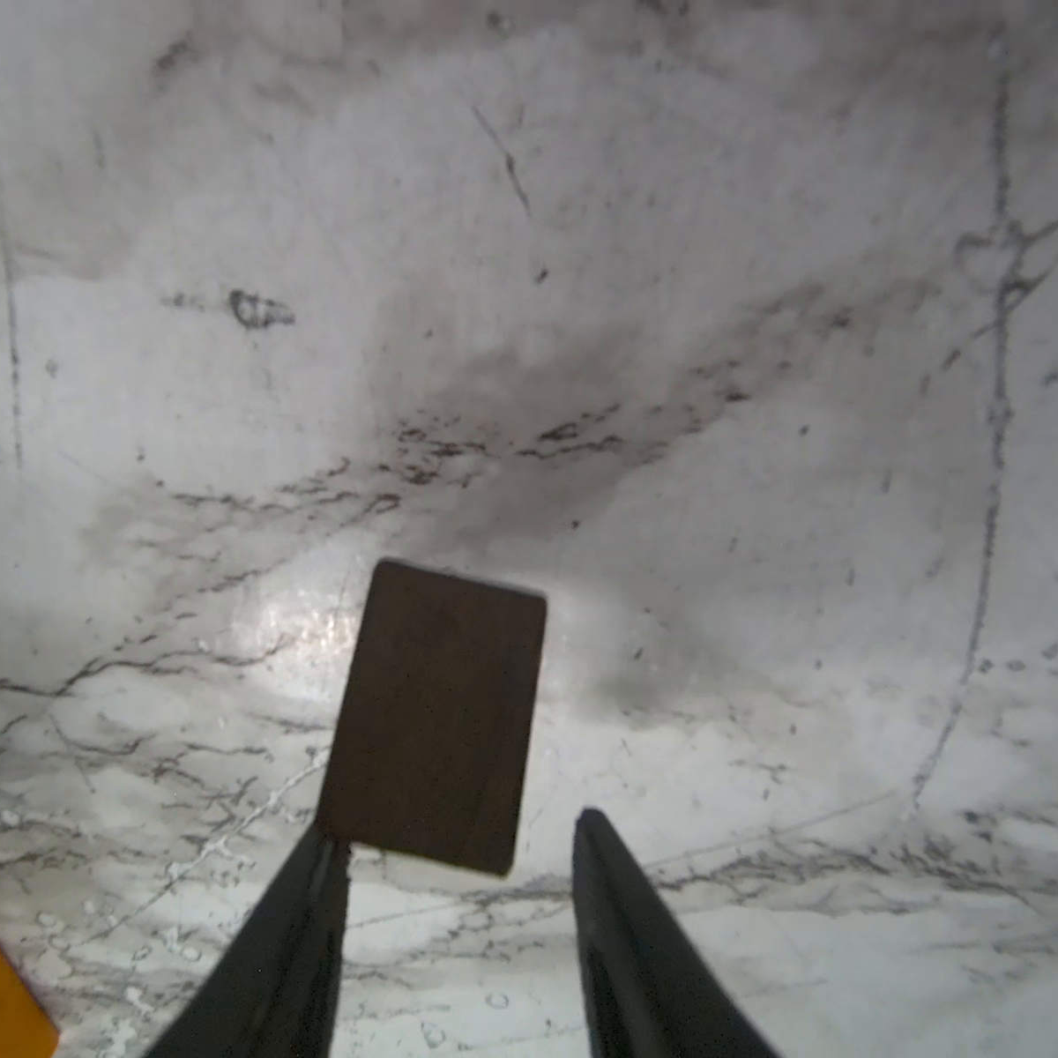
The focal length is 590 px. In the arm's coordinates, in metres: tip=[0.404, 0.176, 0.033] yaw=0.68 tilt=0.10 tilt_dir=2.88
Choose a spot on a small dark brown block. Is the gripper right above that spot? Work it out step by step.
Small dark brown block: pixel (437, 707)
Where the gripper would land: (463, 749)
Error right in the picture ≈ -0.003 m
Error up in the picture ≈ 0.023 m
Picture right, in the arm's axes = (cos(yaw), sin(yaw)) = (cos(0.68), sin(0.68)) = (0.778, 0.629)
Picture up, in the arm's axes = (-sin(yaw), cos(yaw)) = (-0.629, 0.778)
Move = error right * picture right + error up * picture up = -0.003 * (0.778, 0.629) + 0.023 * (-0.629, 0.778) = (-0.017, 0.016) m
Goal = tip + move = (0.404, 0.176) + (-0.017, 0.016) = (0.387, 0.192) m
Distance to move = sqrt((-0.017)^2 + 0.016^2) = 0.023 m
Lined up (within 0.02 m)? 0.023 >= 0.02, so no
